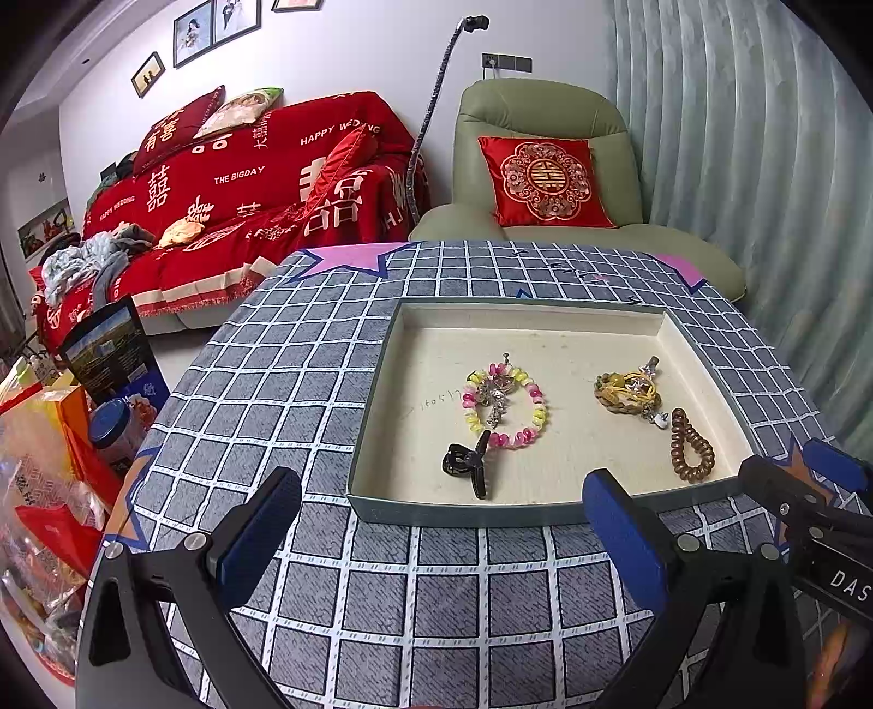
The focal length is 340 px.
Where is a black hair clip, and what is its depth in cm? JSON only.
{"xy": [462, 461], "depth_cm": 20.2}
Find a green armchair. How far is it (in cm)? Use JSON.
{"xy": [495, 107], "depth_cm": 98.9}
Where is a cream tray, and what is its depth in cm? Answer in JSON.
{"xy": [437, 341], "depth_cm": 31.9}
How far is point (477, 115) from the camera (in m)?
1.02
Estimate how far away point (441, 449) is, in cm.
22.6
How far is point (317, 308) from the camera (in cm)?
38.5
